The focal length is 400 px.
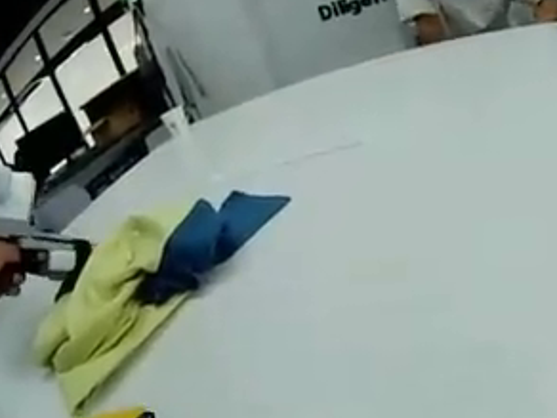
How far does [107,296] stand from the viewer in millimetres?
315

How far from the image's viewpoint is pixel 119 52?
12.012 feet

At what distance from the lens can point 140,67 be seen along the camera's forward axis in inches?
104.70

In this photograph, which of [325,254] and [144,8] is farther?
[144,8]

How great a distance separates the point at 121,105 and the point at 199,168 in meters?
2.177

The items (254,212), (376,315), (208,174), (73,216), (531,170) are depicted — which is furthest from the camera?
(73,216)

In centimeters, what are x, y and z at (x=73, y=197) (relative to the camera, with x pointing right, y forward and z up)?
(-129.2, 229.8, 9.0)

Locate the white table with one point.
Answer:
(525, 241)

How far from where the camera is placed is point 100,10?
350.1cm

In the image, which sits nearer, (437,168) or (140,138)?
(437,168)

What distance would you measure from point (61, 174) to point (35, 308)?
2370 millimetres

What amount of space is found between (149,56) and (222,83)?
1.842ft

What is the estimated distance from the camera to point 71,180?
224.0 cm

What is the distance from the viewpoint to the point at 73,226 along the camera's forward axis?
84.6 centimetres

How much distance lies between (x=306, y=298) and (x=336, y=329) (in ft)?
0.136

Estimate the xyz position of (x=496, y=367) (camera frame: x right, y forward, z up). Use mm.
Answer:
(96, 152, -72)

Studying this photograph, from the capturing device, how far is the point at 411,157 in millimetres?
382

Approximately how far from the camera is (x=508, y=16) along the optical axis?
3.366 feet
